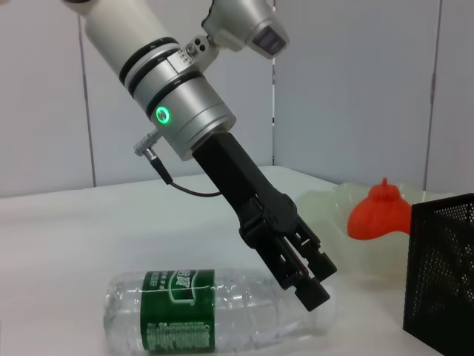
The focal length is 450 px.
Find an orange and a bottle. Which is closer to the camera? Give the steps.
Orange: pixel (381, 211), depth ≈ 52.2 cm
Bottle: pixel (208, 320), depth ≈ 33.0 cm
Compare the depths: 33.0 < 52.2
Answer: bottle
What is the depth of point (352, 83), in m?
0.802
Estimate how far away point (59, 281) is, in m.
0.481
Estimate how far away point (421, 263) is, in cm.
35.2
